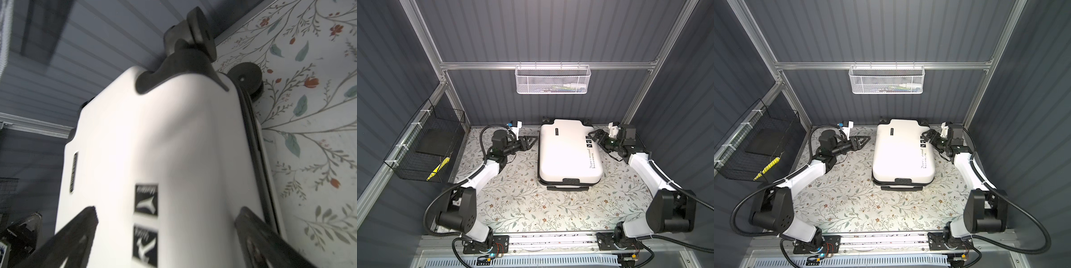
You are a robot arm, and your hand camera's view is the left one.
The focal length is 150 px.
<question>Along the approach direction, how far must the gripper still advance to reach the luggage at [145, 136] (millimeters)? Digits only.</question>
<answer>59</answer>
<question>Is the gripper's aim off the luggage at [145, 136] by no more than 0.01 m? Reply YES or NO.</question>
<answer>NO.</answer>
